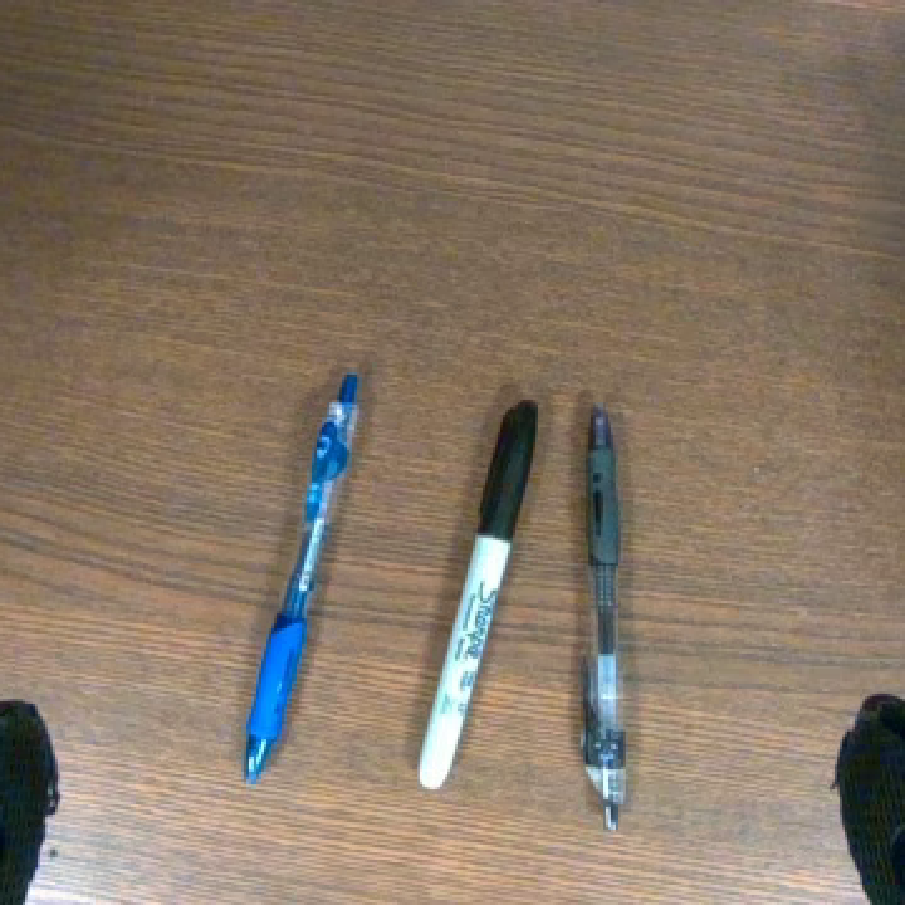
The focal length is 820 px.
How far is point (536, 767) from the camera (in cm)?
28.0
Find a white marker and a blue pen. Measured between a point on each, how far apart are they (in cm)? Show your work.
White marker: pixel (516, 441), depth ≈ 28.8 cm
Blue pen: pixel (333, 453), depth ≈ 28.6 cm
Offset across the image ≈ 6.4 cm
Depth offset = 28.8 − 28.6 = 0.2 cm
Distance = √(offset across the image² + depth offset²) = √(6.4² + 0.2²) = 6.4 cm
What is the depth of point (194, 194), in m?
0.312
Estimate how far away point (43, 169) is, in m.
0.314
